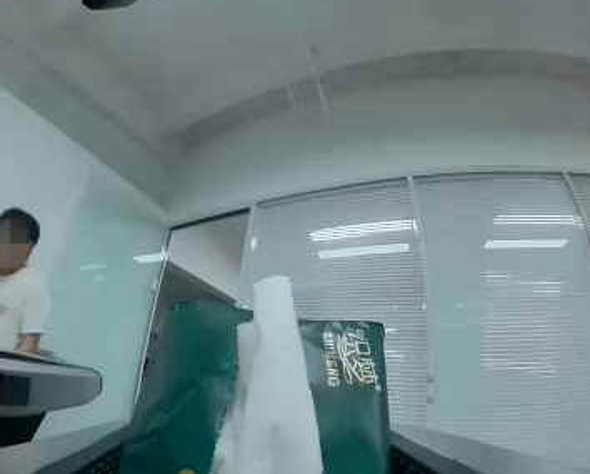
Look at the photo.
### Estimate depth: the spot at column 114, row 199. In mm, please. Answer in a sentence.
The spot at column 114, row 199 sits 1697 mm from the camera.

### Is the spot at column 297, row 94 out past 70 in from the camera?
Yes.

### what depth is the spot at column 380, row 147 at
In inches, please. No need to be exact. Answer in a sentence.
The camera is separated from the spot at column 380, row 147 by 73 in.

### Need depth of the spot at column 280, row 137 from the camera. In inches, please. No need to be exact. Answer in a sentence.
From where the picture was taken, the spot at column 280, row 137 is about 90 in away.

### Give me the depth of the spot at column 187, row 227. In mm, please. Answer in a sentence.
From where the picture was taken, the spot at column 187, row 227 is about 2198 mm away.

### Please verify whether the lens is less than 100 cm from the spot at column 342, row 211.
No.

